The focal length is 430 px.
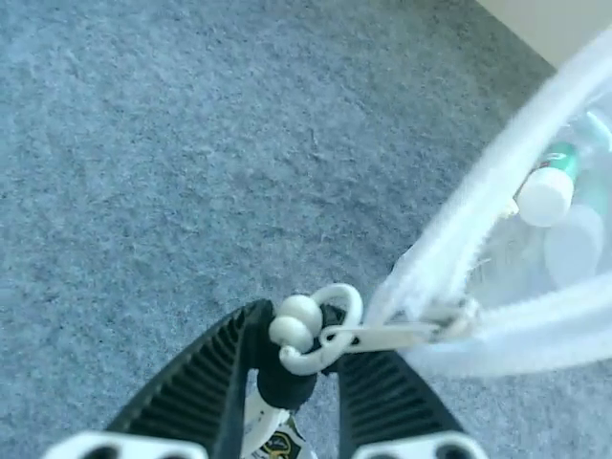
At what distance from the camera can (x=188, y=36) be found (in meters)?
0.311

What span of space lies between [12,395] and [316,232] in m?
0.166

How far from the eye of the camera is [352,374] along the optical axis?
0.101 m

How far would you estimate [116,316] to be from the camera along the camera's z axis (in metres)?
0.208

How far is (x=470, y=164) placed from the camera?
32.9cm

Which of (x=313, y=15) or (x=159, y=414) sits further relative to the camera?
(x=313, y=15)

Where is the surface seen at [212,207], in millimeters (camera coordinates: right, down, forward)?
(-61, -13, 251)

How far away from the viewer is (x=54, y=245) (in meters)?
0.216

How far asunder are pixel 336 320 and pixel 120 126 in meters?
0.207

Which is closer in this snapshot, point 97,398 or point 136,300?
point 97,398

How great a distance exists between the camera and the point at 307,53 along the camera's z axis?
33.9 cm

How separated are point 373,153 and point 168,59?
0.155m

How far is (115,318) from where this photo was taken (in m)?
0.207

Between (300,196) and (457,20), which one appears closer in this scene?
(300,196)

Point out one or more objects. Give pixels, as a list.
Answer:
- green-and-white tube (550, 183)
- slider (449, 320)

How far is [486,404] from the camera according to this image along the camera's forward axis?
239mm

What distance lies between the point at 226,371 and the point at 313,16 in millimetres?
340

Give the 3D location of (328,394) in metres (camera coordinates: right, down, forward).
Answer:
(0.006, 0.083, 0.217)
